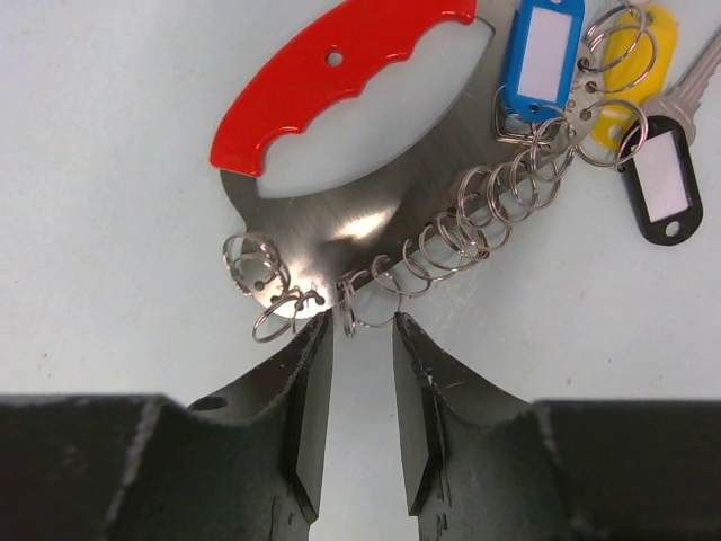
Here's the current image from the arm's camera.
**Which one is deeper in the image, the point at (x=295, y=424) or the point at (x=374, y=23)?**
The point at (x=374, y=23)

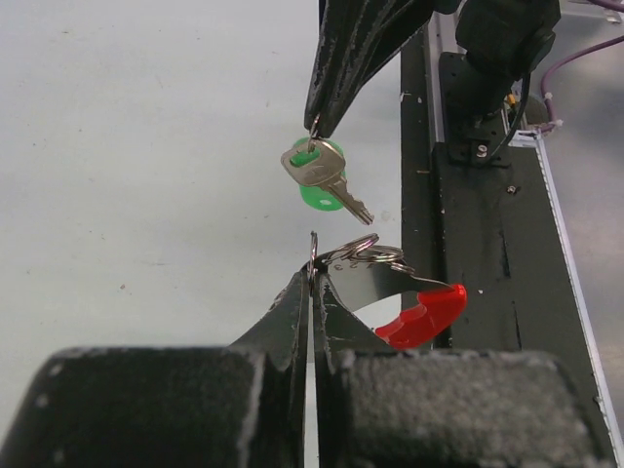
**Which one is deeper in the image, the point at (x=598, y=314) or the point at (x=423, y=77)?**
The point at (x=423, y=77)

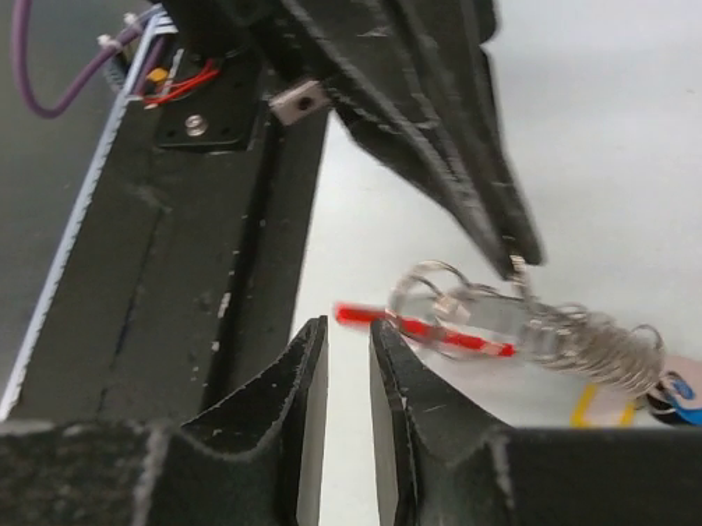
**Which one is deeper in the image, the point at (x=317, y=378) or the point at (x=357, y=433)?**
The point at (x=357, y=433)

